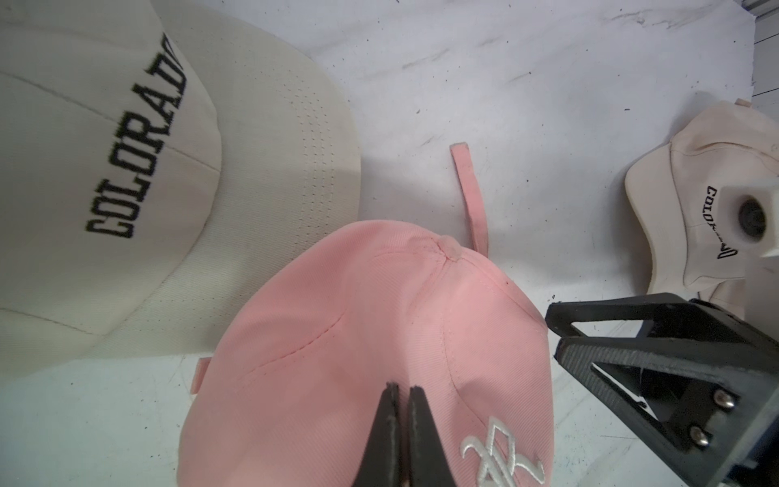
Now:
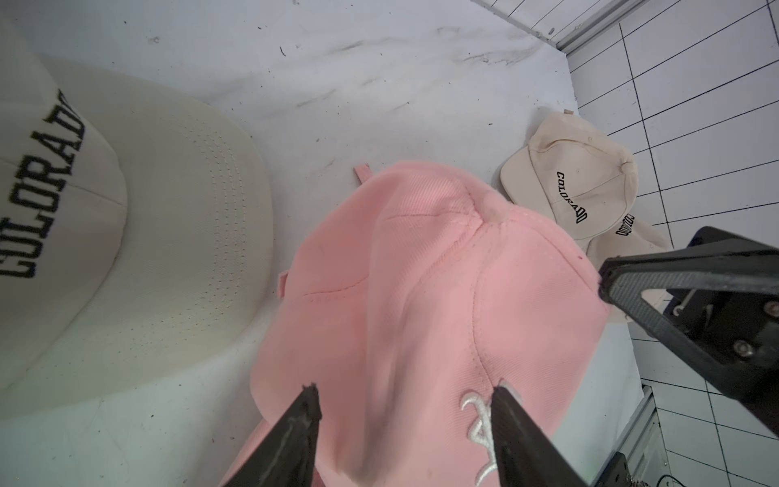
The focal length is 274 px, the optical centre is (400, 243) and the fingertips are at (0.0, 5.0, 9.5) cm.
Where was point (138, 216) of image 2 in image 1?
[230, 181]
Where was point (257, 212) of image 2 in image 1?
[343, 192]
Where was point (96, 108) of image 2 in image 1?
[201, 54]
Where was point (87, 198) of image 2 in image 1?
[183, 162]
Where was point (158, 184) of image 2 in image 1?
[252, 149]
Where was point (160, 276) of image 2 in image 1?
[244, 249]
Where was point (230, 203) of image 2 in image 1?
[318, 179]
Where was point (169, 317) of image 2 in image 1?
[247, 293]
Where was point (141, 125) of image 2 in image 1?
[242, 78]
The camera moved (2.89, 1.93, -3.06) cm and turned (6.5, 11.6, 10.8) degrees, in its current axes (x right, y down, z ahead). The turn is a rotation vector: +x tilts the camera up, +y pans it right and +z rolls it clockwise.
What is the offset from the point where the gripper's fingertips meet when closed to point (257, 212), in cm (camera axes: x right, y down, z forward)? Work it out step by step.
In image 1: (343, 192)
Lens distortion: small
Without the rotation = (343, 192) rotated by (-6.5, -11.6, -10.8) degrees = (277, 239)
Shift in y = 239 - 212 = 27 px
Pixels from centre = 239 - 243 = -4 px
Depth = (focal length * move down - pixels from centre * move ahead) / shift = (274 * 1.93 - (-4) * (-3.06)) / 27 = (528.82 - 12.24) / 27 = 516.58 / 27 = 19.1 cm
Right of the camera = (x - centre x) * depth / focal length = (257 - 400) * 19.1 / 274 = -10.0 cm
Down from the camera = (y - centre y) * depth / focal length = (212 - 243) * 19.1 / 274 = -2.2 cm
Offset = (right, down, depth) - fingertips = (-10.0, -2.2, 19.1) - (0.0, 5.0, 9.5) = (-10.0, -7.2, 9.6) cm
Between the fingers? no
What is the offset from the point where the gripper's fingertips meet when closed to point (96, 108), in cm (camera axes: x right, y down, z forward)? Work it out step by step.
In image 1: (201, 54)
Lens distortion: small, but non-square pixels can throw off triangulation
Depth by eye ~ 15.5 cm
Right of the camera ~ -17.3 cm
Down from the camera ~ -7.2 cm
Offset = (right, down, depth) - fingertips = (-17.3, -7.2, 15.5) - (0.0, 5.0, 9.5) = (-17.3, -12.2, 6.0) cm
Between the fingers? no
